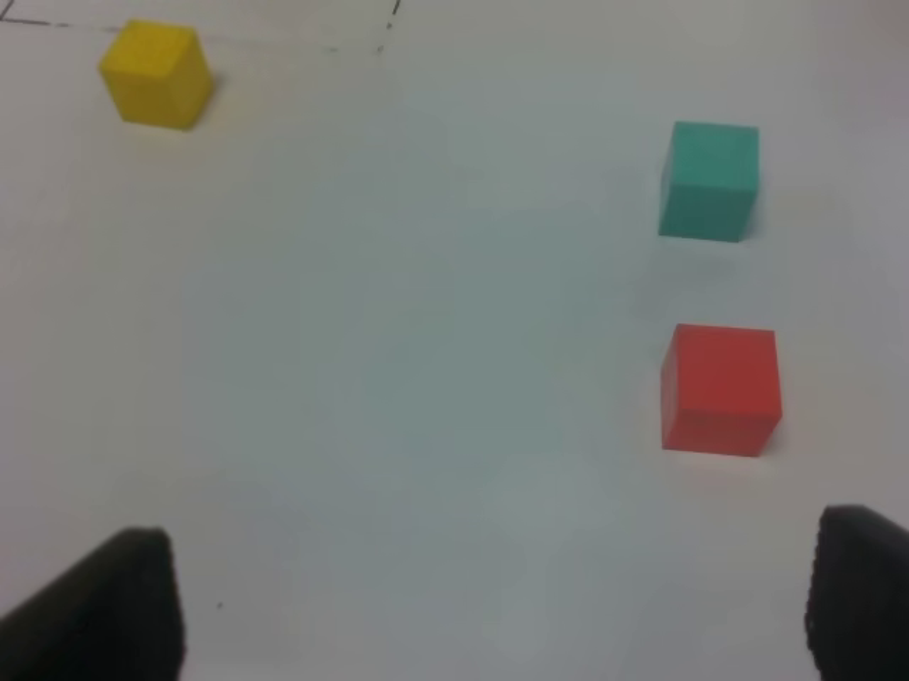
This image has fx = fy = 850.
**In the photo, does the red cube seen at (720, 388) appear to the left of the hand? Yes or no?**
no

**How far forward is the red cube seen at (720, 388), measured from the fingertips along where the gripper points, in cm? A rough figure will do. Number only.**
20

